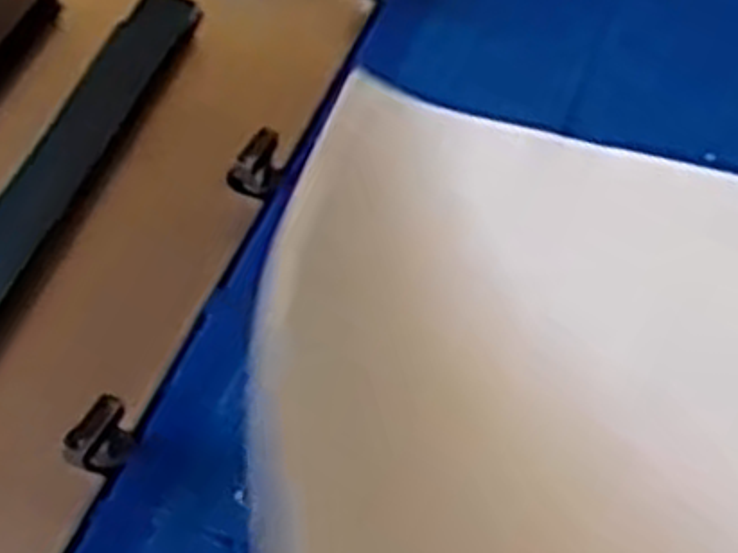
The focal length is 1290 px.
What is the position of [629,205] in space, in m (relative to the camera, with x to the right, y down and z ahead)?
(0.205, -0.056, 1.043)

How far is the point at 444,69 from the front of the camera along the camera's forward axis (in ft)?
3.810

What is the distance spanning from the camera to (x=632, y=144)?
1123 mm

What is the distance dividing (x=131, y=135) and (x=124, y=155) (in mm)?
23

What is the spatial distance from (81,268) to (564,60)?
49.2 centimetres

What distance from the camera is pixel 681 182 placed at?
108.3cm

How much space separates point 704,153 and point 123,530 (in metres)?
0.603

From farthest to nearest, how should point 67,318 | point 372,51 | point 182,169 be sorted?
point 372,51 > point 182,169 > point 67,318

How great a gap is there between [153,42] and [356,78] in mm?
176

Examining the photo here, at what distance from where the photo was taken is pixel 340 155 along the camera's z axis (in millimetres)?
1017

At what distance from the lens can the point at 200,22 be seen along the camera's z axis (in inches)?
46.49

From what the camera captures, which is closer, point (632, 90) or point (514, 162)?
point (514, 162)

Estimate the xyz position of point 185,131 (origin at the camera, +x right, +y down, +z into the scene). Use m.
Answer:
(-0.155, -0.122, 1.089)

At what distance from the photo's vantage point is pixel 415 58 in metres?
1.163

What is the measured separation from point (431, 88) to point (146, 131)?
253 millimetres

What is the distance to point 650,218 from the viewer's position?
1.035 m

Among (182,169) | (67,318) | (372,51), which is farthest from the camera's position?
(372,51)

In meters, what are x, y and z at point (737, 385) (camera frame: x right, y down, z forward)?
(0.251, 0.075, 0.899)

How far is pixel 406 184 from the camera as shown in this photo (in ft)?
3.276

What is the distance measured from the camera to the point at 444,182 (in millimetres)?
1011

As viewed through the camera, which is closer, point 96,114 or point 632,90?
point 96,114

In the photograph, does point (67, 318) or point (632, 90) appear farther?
point (632, 90)

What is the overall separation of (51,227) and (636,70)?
546 mm
